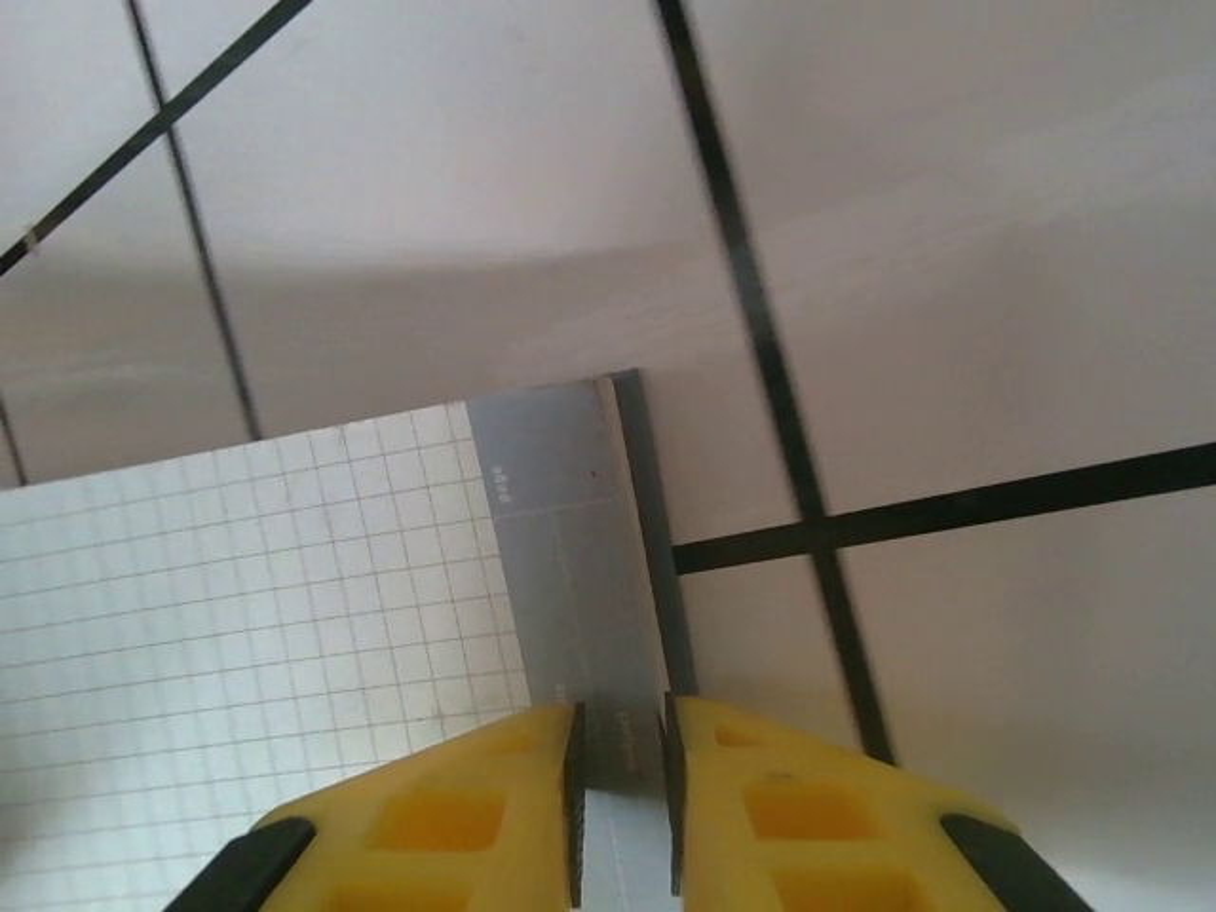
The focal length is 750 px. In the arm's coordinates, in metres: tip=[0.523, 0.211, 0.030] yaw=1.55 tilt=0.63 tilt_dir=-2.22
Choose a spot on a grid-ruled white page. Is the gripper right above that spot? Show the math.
Grid-ruled white page: at (247, 607)
Where the gripper would land: (647, 721)
Error right in the image ≈ -0.069 m
Error up in the image ≈ 0.009 m
Image right, in the arm's axes = (cos(yaw), sin(yaw)) = (cos(1.55), sin(1.55)) = (0.021, 1.000)
Image up, in the arm's axes = (-sin(yaw), cos(yaw)) = (-1.000, 0.021)
Move = error right × image right + error up × image up = -0.069 × (0.021, 1.000) + 0.009 × (-1.000, 0.021) = (-0.010, -0.069) m
Target = tip + move = (0.523, 0.211) + (-0.010, -0.069) = (0.513, 0.142) m
Distance to move = √((-0.010)² + (-0.069)²) = 0.070 m
Lined up (within 0.02 m)? 0.070 ≥ 0.02, so no
